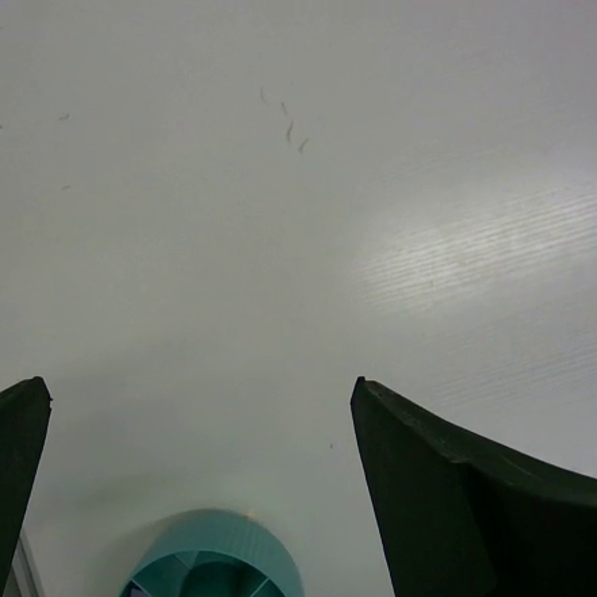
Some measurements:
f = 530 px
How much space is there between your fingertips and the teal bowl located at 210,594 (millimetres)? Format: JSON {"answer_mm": 312}
